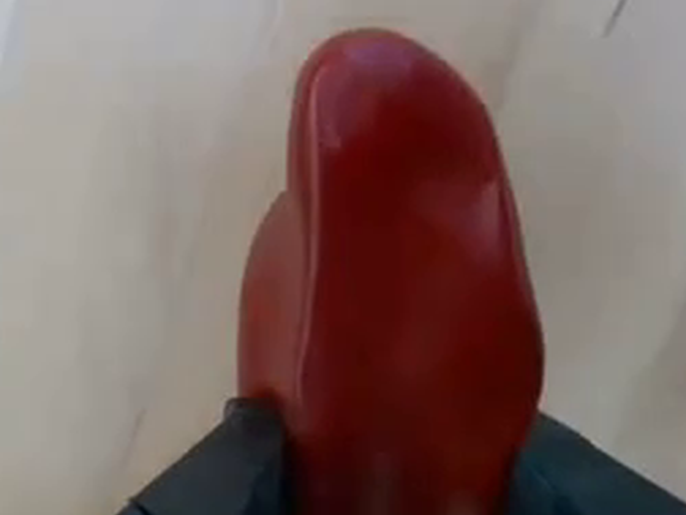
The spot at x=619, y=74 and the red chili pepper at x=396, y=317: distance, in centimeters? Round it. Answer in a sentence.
A string stretched from the spot at x=619, y=74 to the red chili pepper at x=396, y=317 would measure 9 centimeters.
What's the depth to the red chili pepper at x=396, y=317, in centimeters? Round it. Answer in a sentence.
In camera coordinates, the red chili pepper at x=396, y=317 has a depth of 9 centimeters.
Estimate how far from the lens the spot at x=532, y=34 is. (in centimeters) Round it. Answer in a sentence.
The z-distance from the camera to the spot at x=532, y=34 is 16 centimeters.
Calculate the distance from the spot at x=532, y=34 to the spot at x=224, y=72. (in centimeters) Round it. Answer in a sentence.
The segment joining the spot at x=532, y=34 and the spot at x=224, y=72 has a length of 6 centimeters.
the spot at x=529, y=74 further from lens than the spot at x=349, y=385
Yep.
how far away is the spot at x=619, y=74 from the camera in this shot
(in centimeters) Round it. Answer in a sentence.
The spot at x=619, y=74 appears at a camera distance of 16 centimeters.
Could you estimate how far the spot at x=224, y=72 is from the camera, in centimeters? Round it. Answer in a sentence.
The spot at x=224, y=72 appears at a camera distance of 17 centimeters.
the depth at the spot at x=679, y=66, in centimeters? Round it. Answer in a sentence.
Looking through the camera, the spot at x=679, y=66 is about 16 centimeters away.
